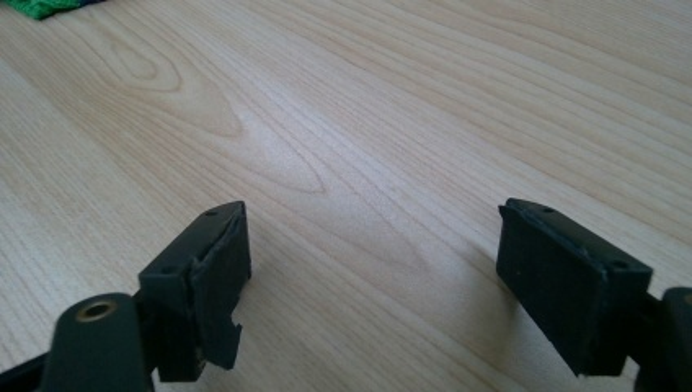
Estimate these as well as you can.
depth from camera for the point at 448,203
[m] Roughly is fine. Tell me briefly. That's 0.12 meters.
How far off is the point at 39,263 from whoever took this picture? [m] Roughly is fine. Tell me briefly. The point at 39,263 sits about 0.11 meters away.
What's the camera depth reading for the point at 53,247? [m] Roughly is fine. Tell me briefly. That's 0.11 meters.
What distance is the point at 669,206 from the camera at? [m] Roughly is fine. Tell me briefly. 0.12 meters.
What's the distance to the point at 248,224 from the camera position? [m] Roughly is fine. Tell me briefly. Roughly 0.11 meters.
Is the point at 689,227 less than 0.09 meters from the camera? Yes or no? no
Tell me the distance from the viewpoint to the point at 523,22. [m] Roughly is fine. Tell me briefly. 0.16 meters or so.
